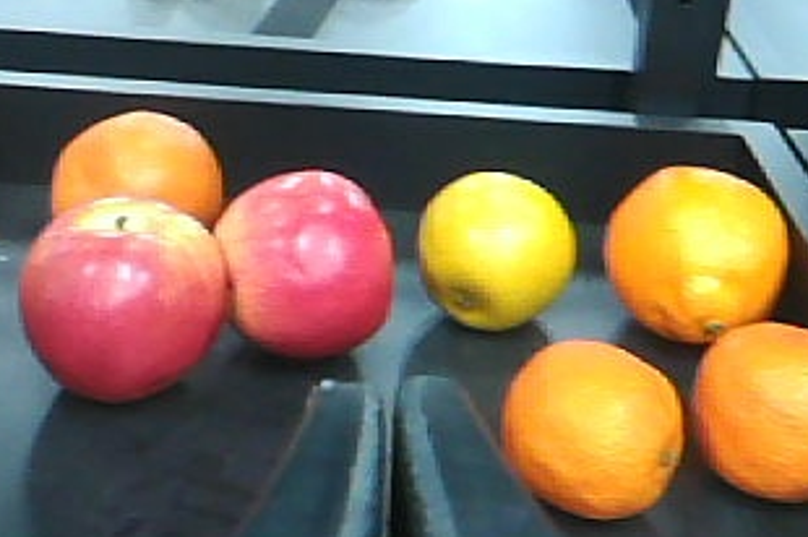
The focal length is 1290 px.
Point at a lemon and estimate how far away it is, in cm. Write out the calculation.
Location: (499, 238)
Edges: (437, 192), (548, 303)
Apparent size = √((548 - 437)² + (303 - 192)²) = 157 px
Real size ≈ 8.3 cm
Depth = focal length · real size / apparent size = 1290 · 8.3 / 157 = 68.2 cm
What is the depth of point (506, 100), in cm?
92.5
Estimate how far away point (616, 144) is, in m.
0.818
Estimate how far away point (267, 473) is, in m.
0.575
